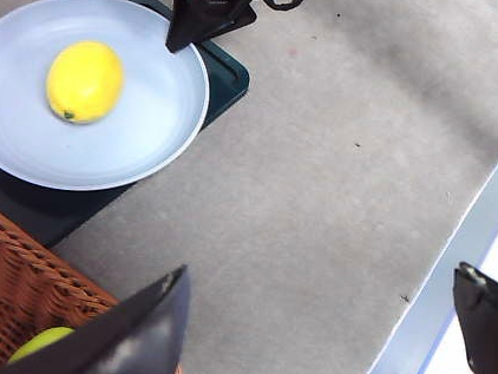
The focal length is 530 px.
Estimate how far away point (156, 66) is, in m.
0.532
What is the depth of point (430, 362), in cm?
44.0
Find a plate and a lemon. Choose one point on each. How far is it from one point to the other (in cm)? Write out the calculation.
Plate: at (8, 138), depth: about 44.8 cm
Lemon: at (85, 80), depth: about 45.2 cm
Offset in the image plane: about 7.9 cm
Depth offset = 45.2 - 44.8 = 0.4 cm
Distance = sqrt(offset in the image plane^2 + depth offset^2) = sqrt(7.9^2 + 0.4^2) = 7.9 cm
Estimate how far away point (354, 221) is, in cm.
50.1
